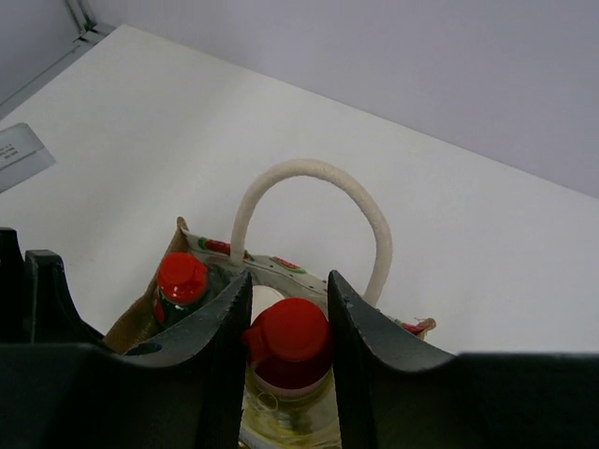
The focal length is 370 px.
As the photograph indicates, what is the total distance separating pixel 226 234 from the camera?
1.519 feet

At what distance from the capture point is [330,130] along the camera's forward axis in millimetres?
562

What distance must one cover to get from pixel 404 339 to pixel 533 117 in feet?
1.670

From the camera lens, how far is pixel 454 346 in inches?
16.20

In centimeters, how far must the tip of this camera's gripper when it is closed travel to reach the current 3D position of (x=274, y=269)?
15.0

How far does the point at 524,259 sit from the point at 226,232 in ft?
1.271

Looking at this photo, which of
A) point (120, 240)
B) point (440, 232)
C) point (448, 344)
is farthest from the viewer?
point (440, 232)

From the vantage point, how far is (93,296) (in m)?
0.413

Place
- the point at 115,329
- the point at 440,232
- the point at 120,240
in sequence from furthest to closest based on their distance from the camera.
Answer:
the point at 440,232
the point at 120,240
the point at 115,329

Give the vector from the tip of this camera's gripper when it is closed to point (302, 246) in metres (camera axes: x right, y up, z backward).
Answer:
(0.008, -0.004, -0.313)

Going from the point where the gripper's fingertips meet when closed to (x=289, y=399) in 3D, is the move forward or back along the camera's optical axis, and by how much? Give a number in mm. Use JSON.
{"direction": "back", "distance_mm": 31}

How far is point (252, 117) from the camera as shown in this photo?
1.861ft

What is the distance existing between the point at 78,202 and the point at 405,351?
50.9 cm

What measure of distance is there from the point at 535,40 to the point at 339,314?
17.67 inches

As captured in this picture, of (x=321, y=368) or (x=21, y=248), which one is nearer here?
(x=321, y=368)

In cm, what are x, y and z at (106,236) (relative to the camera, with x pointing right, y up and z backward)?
(-24.0, -1.1, -45.3)

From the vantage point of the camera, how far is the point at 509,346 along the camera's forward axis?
1.361 feet

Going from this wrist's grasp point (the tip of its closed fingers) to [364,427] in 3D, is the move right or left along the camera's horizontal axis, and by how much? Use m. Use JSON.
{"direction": "right", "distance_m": 0.018}

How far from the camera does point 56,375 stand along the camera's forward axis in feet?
0.105

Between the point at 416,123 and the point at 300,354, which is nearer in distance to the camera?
the point at 300,354

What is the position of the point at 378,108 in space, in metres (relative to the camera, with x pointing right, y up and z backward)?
(0.123, 0.185, -0.570)

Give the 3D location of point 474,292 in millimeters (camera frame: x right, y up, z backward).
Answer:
(214, -79, -445)

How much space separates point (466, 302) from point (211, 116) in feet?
1.459

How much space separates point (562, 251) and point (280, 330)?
1.696 feet

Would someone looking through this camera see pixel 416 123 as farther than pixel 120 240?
Yes

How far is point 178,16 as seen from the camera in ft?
1.969

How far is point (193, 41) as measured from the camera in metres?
0.630
